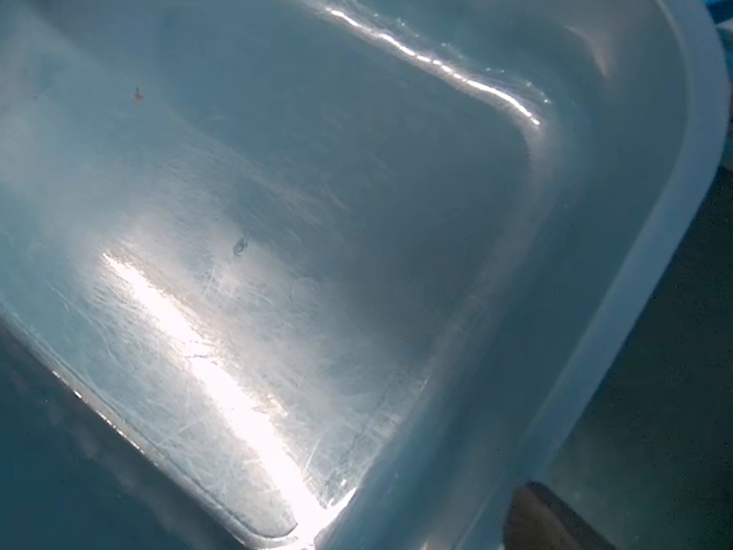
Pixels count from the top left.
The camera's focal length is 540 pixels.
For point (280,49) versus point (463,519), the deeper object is point (280,49).
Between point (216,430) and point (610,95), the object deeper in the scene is point (216,430).
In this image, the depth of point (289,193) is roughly 23 cm.
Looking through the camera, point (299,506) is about 22 cm away.
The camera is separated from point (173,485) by 22 cm.
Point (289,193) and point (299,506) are 12 cm apart.
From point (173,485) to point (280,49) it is 18 cm.
